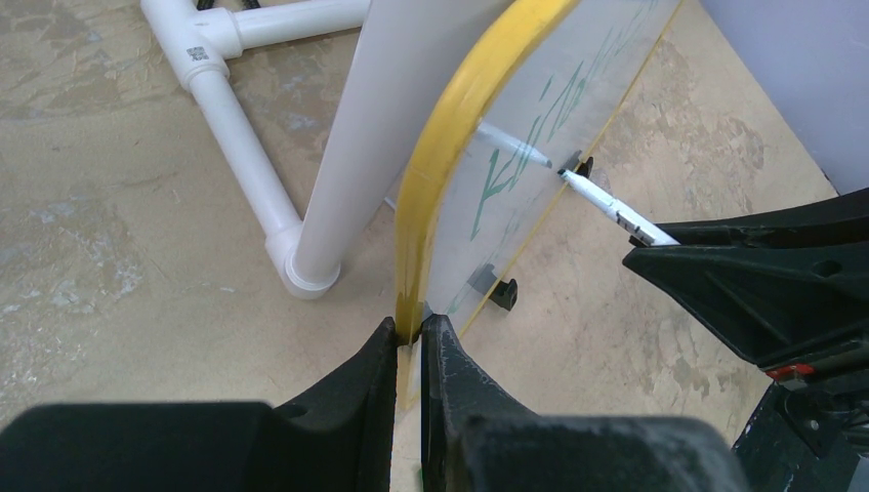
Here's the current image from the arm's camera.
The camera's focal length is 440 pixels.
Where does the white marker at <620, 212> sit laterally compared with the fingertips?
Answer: 97 millimetres right
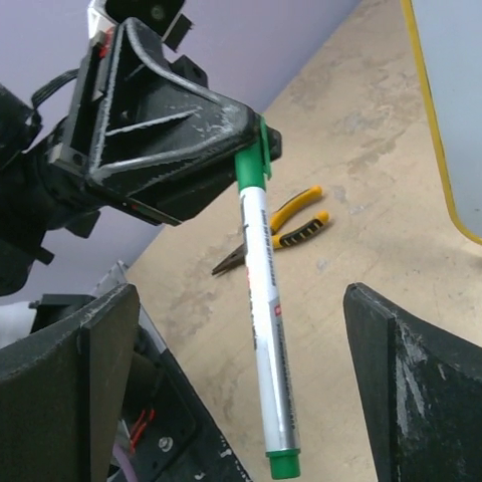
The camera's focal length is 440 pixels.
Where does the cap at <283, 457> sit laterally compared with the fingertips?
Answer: 13 millimetres right
